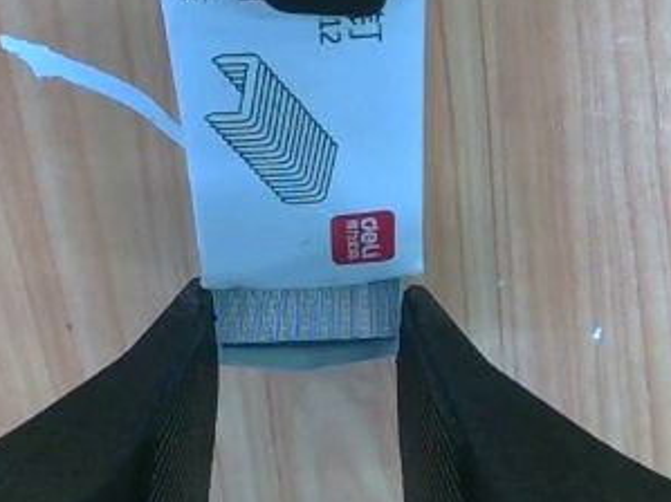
I wonder if the spot at x=198, y=131 is further away from the camera than the staples located at x=306, y=317. Reply YES or NO. Answer: NO
I wonder if the spot at x=452, y=485 is further away from the camera than the spot at x=402, y=258. Reply YES or NO. Answer: NO
I wonder if the spot at x=180, y=344 is further away from the camera than the spot at x=41, y=202. Reply YES or NO. Answer: NO
I'd like the distance from the camera to the spot at x=622, y=198. Tell me briefly. Answer: 143 millimetres from the camera.
So how far away from us is the spot at x=328, y=187 in this picture? Tell me briefly. Answer: About 124 millimetres from the camera.
